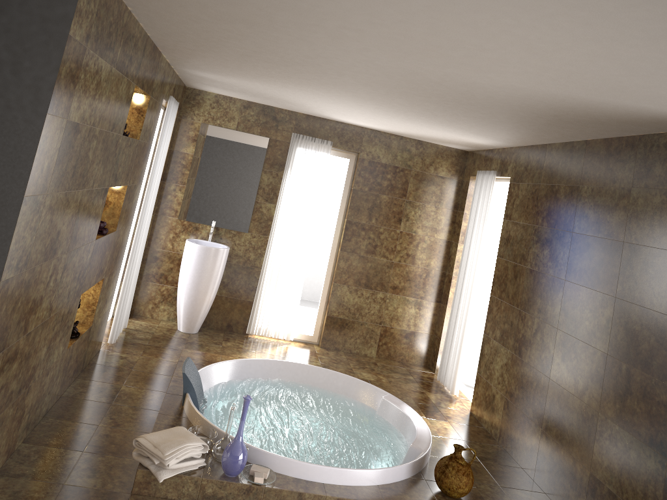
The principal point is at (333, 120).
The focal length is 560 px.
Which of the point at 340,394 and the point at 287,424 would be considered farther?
the point at 340,394

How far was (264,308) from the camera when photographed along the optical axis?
20.0 ft

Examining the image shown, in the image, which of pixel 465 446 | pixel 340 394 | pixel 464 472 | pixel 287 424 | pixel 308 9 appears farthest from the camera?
pixel 340 394

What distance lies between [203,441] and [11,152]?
6.24 ft

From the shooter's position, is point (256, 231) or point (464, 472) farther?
point (256, 231)

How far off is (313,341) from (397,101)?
330cm

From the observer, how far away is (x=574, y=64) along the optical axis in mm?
2543

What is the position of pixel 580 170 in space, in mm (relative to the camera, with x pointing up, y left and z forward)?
(-386, -1891, 4318)

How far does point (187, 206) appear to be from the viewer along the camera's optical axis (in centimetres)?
613

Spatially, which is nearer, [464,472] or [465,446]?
[464,472]

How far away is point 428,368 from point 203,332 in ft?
8.31

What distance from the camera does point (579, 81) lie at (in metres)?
2.80

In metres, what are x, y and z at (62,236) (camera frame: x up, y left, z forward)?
(-0.62, 1.44, 3.00)

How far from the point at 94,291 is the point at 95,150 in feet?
5.11

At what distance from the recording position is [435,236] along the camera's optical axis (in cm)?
651

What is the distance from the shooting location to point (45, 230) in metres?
2.72

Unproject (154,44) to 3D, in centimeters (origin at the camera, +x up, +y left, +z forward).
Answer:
(56, 132, 414)

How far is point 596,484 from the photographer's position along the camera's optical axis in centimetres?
340

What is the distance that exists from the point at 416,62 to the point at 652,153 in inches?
67.9

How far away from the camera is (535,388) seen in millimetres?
4247

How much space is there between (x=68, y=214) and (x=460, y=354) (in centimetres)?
409

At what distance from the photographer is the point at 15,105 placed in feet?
7.81

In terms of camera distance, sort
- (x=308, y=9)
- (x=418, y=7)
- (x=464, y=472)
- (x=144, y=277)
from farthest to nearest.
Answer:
(x=144, y=277) > (x=464, y=472) > (x=308, y=9) > (x=418, y=7)
